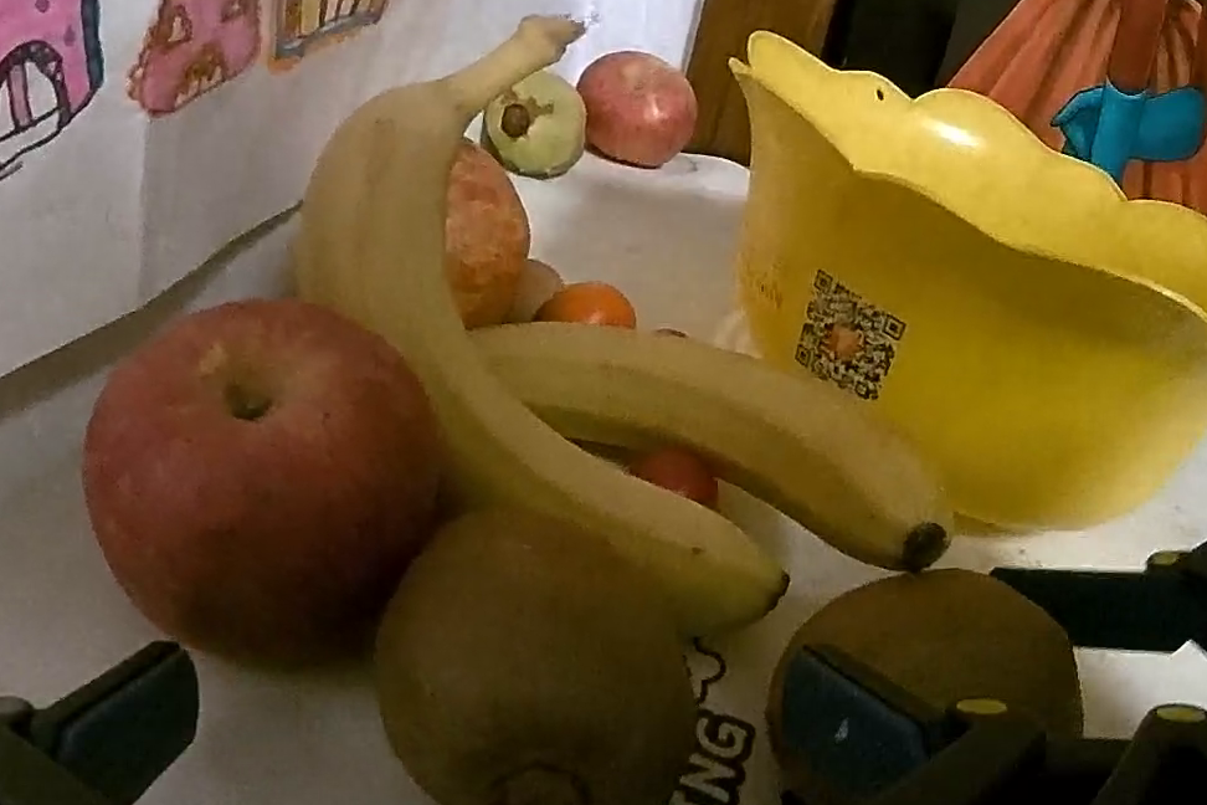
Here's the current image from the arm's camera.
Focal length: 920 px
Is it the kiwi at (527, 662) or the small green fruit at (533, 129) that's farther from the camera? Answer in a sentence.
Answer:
Of the kiwi at (527, 662) and the small green fruit at (533, 129), the one sitting further away is the small green fruit.
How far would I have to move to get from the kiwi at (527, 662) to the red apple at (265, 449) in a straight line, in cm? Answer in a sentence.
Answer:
The 3D distance between the kiwi at (527, 662) and the red apple at (265, 449) comes to 5.5 cm.
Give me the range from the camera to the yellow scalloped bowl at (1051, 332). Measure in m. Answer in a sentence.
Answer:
The estimated depth of the yellow scalloped bowl at (1051, 332) from the camera is 0.185 m.
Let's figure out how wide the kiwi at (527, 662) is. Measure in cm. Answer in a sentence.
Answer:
Edge to edge, the kiwi at (527, 662) spans 5.5 cm.
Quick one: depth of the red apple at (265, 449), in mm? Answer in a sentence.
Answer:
The red apple at (265, 449) sits 149 mm from the camera.
